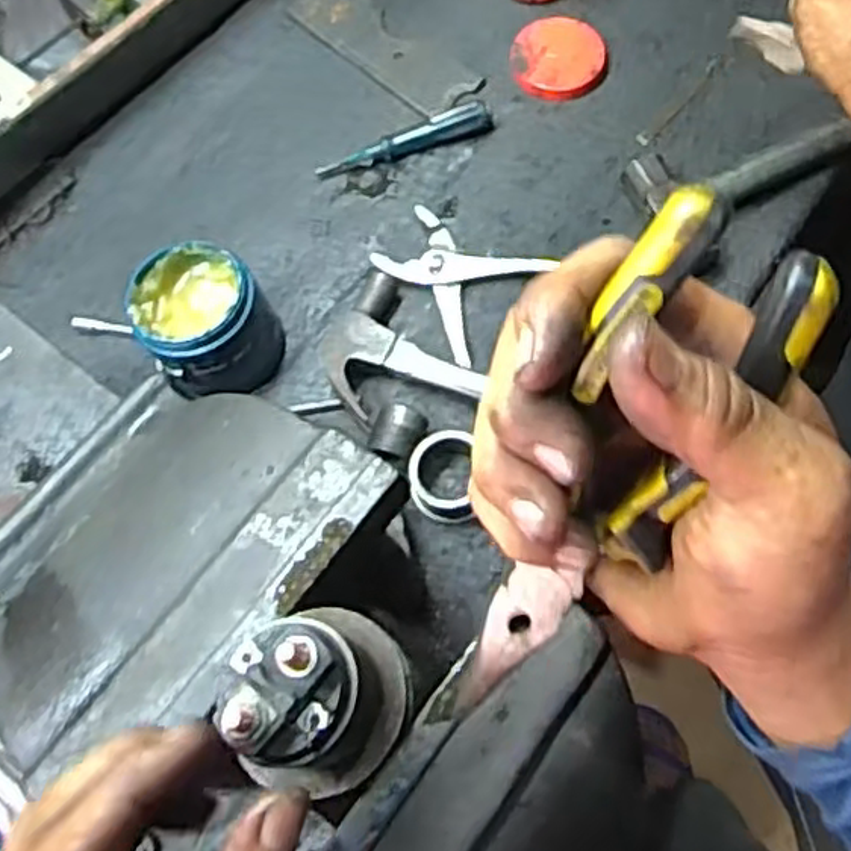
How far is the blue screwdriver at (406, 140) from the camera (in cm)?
83.9
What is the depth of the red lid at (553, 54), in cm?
88.3
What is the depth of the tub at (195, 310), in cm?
71.1
